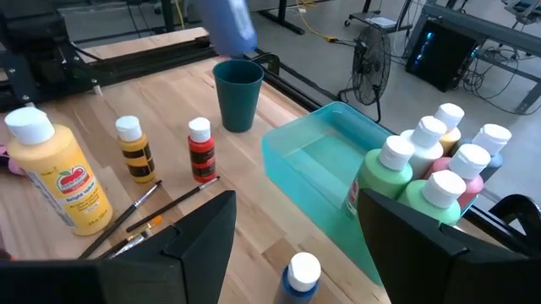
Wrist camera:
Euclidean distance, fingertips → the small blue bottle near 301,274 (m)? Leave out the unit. 0.144
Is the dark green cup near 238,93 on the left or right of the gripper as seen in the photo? left
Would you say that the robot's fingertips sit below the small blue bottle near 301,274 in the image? no
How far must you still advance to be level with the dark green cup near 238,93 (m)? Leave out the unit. 0.337
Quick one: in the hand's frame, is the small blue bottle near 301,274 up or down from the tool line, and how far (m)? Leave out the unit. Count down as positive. 0.119
